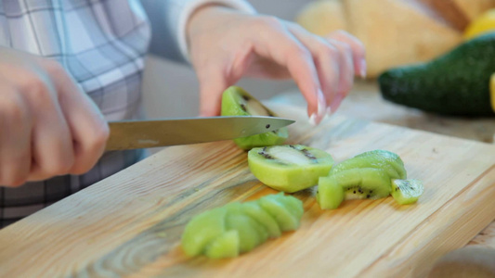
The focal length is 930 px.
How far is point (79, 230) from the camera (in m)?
0.647
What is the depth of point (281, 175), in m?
0.670
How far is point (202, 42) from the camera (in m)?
0.820
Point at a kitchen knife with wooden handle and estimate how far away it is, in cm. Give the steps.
Position in the image: (188, 131)
Endpoints: (109, 138), (293, 121)
Size in pixels = sqrt((293 - 109)**2 + (138 - 121)**2) = 185 px
True size ~ 13.5 cm
Depth = focal length * true size / size in pixels = 930 * 13.5 / 185 = 67.9 cm
